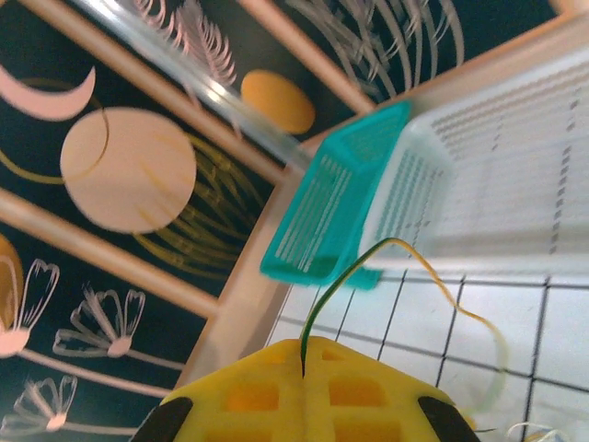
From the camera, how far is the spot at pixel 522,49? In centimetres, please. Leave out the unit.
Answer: 47.8
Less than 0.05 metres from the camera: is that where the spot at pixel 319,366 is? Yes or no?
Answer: No
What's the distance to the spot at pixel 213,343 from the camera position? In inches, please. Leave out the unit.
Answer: 30.7
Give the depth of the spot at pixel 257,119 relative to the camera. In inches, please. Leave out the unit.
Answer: 33.6
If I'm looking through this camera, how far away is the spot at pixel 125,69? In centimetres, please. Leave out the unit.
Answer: 73.0
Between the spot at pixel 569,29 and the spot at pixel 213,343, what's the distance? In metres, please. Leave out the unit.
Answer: 0.785
